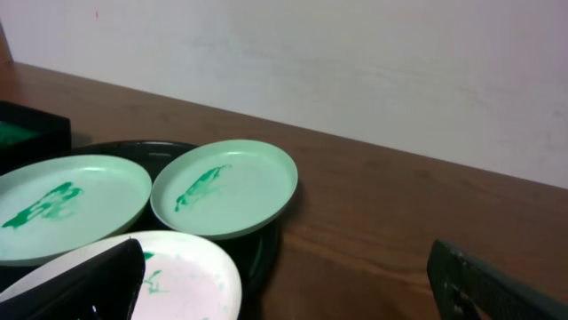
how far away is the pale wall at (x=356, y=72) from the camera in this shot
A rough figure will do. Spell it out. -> Fifty-five centimetres
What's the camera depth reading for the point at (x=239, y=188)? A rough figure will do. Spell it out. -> Thirty-seven centimetres
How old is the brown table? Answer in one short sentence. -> The photo can't show how old the table is.
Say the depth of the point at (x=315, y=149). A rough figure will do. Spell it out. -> Fifty-five centimetres
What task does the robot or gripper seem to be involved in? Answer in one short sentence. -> It seems to be handling or clearing plates with green smears on them.
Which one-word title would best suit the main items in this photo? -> Plates
